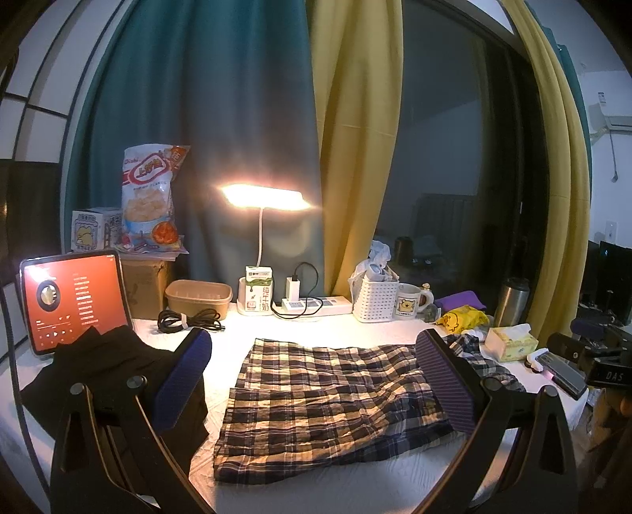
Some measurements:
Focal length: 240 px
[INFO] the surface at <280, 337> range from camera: 50 centimeters
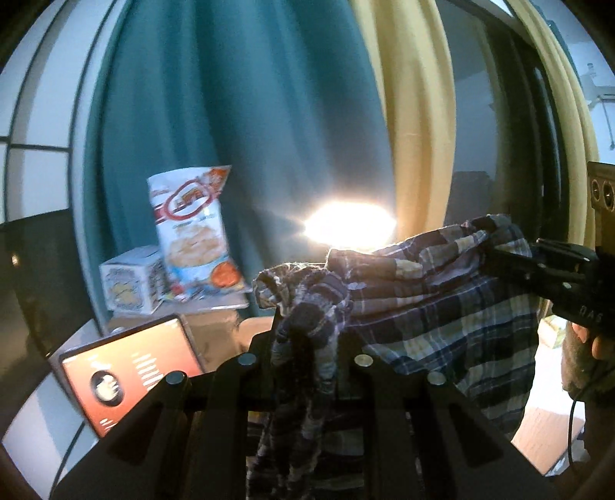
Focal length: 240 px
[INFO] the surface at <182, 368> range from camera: 31 centimeters
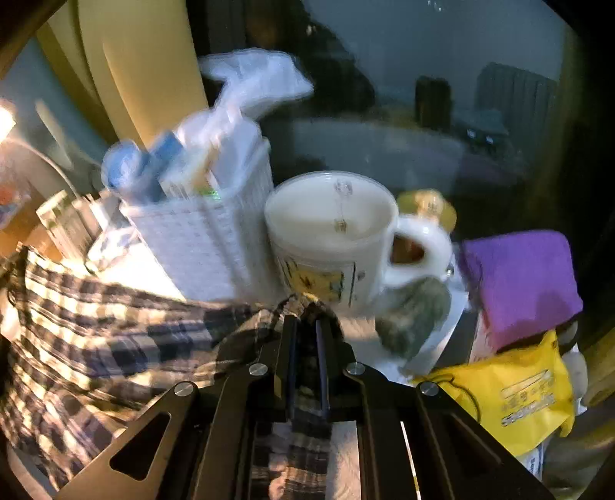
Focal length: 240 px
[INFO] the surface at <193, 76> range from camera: 14 centimeters
